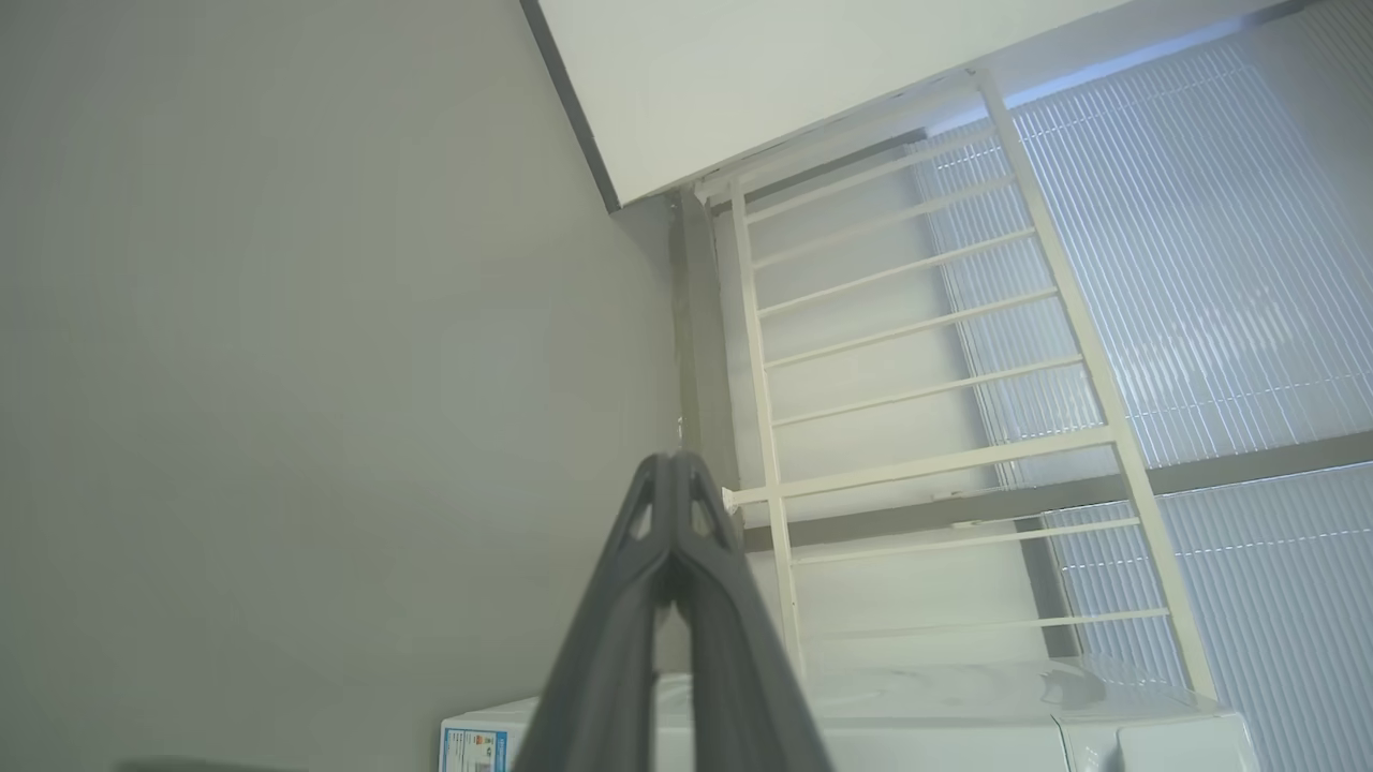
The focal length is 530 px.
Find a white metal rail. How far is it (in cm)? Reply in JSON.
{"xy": [1112, 435], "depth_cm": 93.3}
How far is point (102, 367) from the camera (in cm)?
45.3
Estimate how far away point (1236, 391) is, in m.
0.949
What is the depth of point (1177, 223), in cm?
106.2
